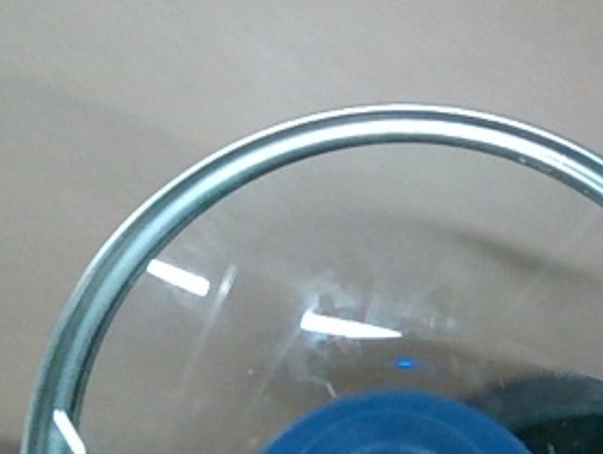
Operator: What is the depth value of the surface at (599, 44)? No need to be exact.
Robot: 349 millimeters from the camera.
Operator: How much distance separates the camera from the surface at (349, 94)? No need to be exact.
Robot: The camera is 365 millimeters from the surface at (349, 94).
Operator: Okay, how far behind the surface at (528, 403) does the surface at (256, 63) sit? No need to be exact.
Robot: It's 65 millimeters farther away.
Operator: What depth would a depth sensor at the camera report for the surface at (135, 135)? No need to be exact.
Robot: 378 millimeters, roughly.
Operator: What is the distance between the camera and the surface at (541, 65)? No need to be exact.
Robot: Around 353 millimeters.
